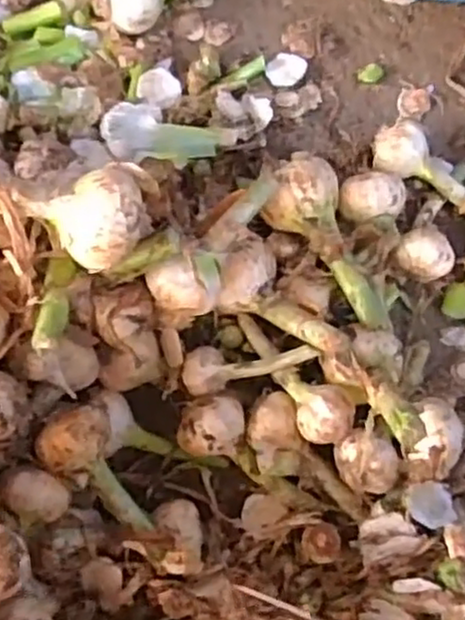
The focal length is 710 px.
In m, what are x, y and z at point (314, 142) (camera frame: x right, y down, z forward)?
(0.073, -0.147, 0.617)

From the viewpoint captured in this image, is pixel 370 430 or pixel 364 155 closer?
pixel 370 430

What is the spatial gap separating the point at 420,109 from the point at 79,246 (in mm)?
343

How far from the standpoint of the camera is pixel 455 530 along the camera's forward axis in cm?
45.9

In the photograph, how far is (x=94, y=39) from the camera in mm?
642

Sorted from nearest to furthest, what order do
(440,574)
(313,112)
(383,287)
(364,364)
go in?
1. (440,574)
2. (364,364)
3. (383,287)
4. (313,112)

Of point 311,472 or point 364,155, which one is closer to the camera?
point 311,472

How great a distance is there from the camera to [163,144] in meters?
0.576

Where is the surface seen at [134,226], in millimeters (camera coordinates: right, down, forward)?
(-59, -51, 437)

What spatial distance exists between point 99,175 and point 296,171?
155mm

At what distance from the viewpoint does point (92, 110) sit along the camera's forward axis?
0.601 m

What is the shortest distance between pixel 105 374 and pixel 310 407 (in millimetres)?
157

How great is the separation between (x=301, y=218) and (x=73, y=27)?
0.292 m

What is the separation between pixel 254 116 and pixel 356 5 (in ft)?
0.511

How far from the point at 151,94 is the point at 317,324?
0.259m

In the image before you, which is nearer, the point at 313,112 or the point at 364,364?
the point at 364,364

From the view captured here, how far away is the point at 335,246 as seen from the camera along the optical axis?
0.525 m

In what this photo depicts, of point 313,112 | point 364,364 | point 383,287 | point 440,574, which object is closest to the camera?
point 440,574

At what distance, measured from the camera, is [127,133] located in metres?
0.575

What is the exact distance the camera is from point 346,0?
2.140ft

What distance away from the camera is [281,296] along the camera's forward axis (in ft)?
1.736

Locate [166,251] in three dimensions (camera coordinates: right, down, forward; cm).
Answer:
(-4.2, -3.8, 46.2)

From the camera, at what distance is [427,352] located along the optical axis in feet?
1.798
